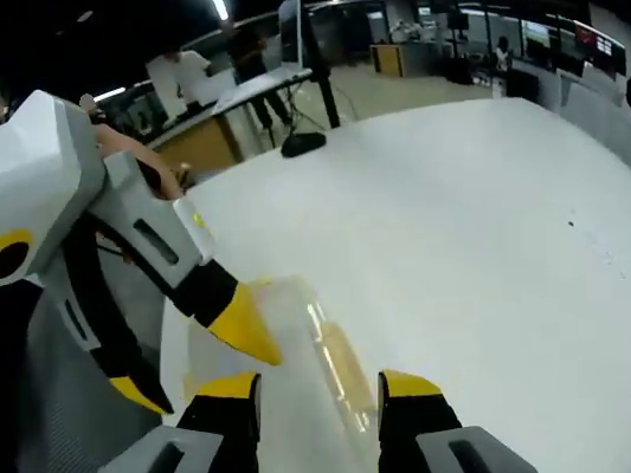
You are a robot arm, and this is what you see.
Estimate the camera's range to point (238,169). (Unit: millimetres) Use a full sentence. Point (238,169) lies at roughly 543 millimetres from the camera.
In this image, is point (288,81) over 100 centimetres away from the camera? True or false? False.
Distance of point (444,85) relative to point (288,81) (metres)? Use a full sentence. The distance separating point (288,81) and point (444,85) is roughly 3.987 metres.
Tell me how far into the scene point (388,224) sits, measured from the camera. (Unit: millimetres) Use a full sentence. Along the camera's viewing axis, point (388,224) is 307 millimetres out.
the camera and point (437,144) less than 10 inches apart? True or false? False.
